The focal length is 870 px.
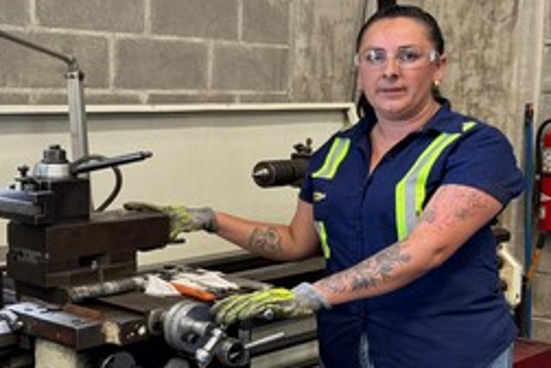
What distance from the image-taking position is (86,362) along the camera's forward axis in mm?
1169

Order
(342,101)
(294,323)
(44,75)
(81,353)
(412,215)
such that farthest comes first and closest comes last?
1. (342,101)
2. (44,75)
3. (294,323)
4. (412,215)
5. (81,353)

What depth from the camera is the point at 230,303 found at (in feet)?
4.10

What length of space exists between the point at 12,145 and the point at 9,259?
2.00ft

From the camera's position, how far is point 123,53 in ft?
7.23

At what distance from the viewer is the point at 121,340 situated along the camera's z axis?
1.15 meters

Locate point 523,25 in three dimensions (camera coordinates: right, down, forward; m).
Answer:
(0.75, -0.49, 2.78)

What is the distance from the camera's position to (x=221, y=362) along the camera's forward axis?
1.25 metres

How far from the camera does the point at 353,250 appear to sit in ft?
4.82

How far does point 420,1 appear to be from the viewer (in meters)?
2.96

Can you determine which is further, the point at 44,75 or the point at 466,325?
the point at 44,75

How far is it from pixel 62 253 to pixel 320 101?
158 centimetres

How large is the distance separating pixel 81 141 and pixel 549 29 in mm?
1902

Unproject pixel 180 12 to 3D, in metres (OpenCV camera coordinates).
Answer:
(-0.26, -0.46, 2.32)

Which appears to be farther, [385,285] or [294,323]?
[294,323]

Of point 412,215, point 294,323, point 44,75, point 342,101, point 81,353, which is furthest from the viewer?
point 342,101

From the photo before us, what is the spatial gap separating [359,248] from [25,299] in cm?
55

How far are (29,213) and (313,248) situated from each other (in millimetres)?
659

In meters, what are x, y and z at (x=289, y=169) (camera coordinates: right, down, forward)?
(0.03, -0.03, 1.84)

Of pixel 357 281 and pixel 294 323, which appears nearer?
pixel 357 281

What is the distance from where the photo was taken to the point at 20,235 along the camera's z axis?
1.31 meters

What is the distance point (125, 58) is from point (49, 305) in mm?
1083

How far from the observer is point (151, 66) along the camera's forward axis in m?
2.27
